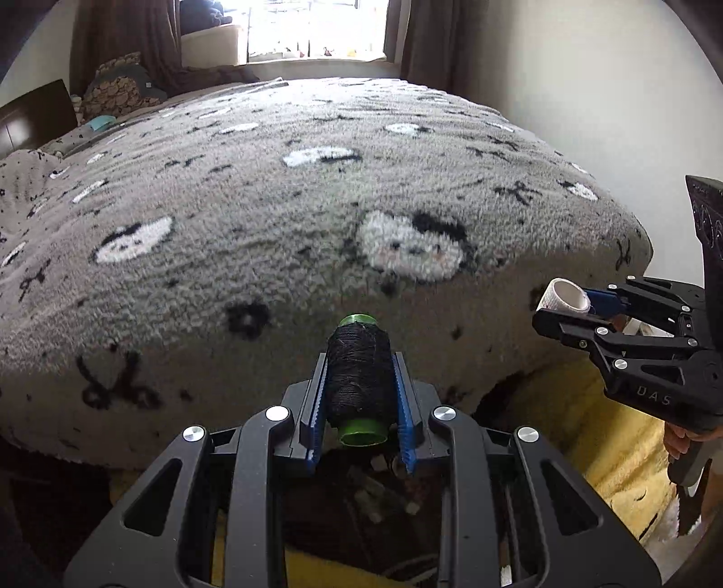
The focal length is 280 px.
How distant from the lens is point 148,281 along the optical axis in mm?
164

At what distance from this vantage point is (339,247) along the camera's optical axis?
0.20 metres

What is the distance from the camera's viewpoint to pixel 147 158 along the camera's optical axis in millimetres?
353

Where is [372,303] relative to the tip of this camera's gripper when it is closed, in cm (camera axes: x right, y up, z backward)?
(0.6, 2.7, -5.1)

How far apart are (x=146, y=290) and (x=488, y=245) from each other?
273 millimetres

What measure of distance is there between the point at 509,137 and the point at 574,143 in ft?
3.02

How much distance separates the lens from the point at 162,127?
1.658ft

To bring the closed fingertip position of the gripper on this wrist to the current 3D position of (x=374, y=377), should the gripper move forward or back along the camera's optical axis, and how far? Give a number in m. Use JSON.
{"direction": "back", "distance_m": 0.030}

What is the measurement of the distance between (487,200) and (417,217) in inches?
3.82

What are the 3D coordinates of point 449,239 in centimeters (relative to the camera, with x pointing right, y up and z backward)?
(6.9, 4.1, -21.3)

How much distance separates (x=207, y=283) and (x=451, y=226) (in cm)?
19.4

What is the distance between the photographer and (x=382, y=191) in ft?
0.82

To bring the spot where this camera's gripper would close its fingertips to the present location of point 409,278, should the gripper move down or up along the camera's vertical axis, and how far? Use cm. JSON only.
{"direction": "up", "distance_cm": 4.3}

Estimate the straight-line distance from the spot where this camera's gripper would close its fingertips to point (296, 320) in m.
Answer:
0.06

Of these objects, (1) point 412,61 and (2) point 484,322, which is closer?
(2) point 484,322

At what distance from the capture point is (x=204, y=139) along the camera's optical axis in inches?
15.40

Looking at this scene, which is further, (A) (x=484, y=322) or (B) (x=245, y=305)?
(A) (x=484, y=322)

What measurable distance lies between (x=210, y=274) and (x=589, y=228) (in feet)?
1.35

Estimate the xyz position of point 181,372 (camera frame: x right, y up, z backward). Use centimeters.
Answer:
(-11.8, -5.3, -14.8)

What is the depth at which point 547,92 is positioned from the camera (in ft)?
3.11

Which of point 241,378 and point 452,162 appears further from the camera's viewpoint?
point 452,162

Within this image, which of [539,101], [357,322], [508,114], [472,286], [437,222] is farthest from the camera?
[508,114]

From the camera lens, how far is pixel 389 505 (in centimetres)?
40.4

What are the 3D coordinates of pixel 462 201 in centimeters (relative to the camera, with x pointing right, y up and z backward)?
(9.7, 8.7, -24.8)

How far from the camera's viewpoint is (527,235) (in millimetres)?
231

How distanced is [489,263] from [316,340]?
0.481ft

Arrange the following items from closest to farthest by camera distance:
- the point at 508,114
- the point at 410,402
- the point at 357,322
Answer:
the point at 410,402, the point at 357,322, the point at 508,114
